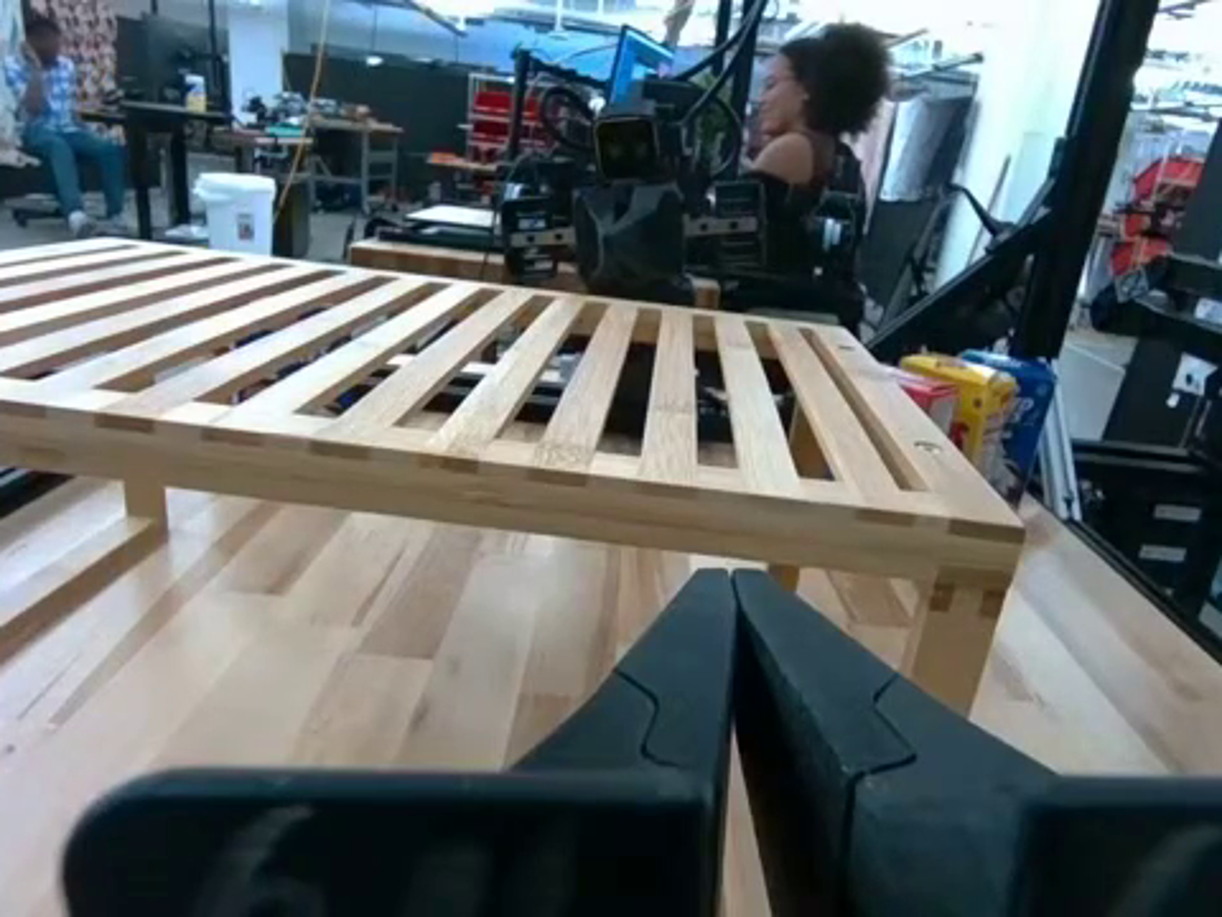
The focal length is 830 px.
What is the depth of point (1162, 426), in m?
2.944
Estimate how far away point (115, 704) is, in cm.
34.8
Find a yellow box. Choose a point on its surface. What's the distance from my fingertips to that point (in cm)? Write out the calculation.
Where the fingertips would meet: at (738, 609), depth ≈ 11.0 cm
Yellow box: at (989, 390), depth ≈ 57.9 cm
Forward = object depth - fingertip depth = 57.9 - 11.0 = 46.9 cm
Right of the fingertips ≈ 22.0 cm
Down from the fingertips ≈ -7.1 cm
Distance = √(forward² + right² + down²) = √(46.9² + 22.0² + (-7.1)²) = 52.3 cm
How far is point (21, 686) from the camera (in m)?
0.351
